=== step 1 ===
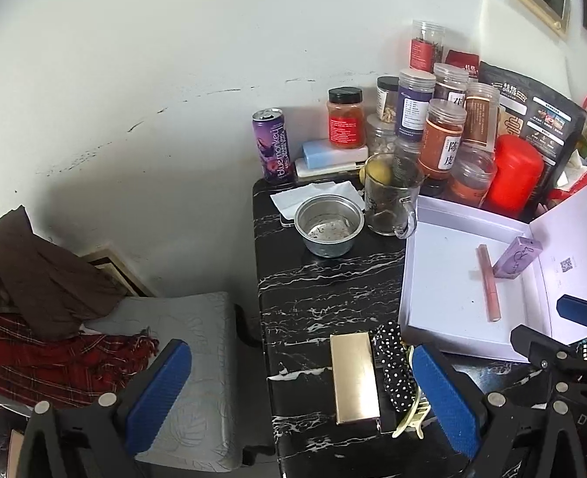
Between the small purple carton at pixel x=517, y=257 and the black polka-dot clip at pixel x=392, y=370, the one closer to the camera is the black polka-dot clip.
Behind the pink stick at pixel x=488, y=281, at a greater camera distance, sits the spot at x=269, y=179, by 196 mm.
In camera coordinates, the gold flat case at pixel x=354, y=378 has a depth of 249 mm.
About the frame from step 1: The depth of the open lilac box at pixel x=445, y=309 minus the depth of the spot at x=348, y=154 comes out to -154 mm.
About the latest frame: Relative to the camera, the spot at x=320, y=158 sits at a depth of 473 mm.
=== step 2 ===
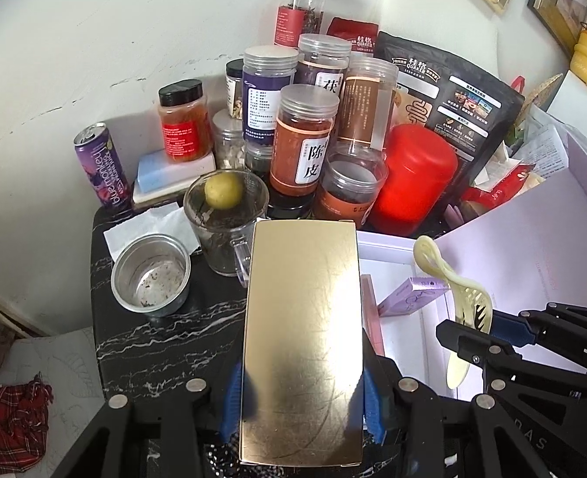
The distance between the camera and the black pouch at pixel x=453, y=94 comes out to 300 mm.
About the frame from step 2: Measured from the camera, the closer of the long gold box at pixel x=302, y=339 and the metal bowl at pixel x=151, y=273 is the long gold box.
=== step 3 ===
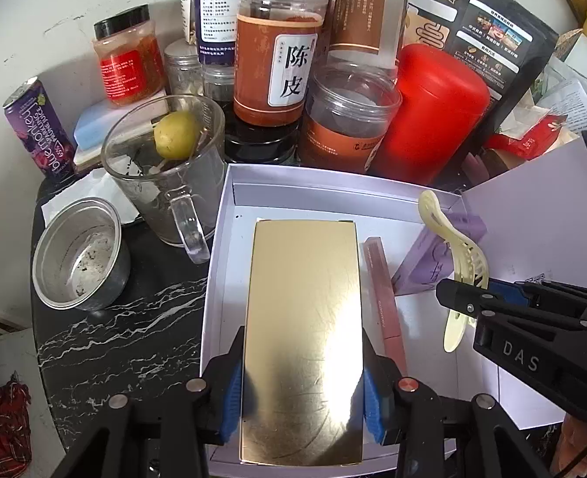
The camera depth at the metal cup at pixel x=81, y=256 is 203 mm.
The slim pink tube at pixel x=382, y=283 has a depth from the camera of 221 mm.
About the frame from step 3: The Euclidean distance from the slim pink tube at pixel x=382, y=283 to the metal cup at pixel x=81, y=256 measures 286 mm.
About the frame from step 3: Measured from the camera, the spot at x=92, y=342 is 176 mm away.
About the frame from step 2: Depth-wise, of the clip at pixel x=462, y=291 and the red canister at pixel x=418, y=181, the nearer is the clip.
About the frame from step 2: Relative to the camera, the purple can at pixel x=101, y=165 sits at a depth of 295 mm.
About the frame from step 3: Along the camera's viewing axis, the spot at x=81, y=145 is 222 mm out.
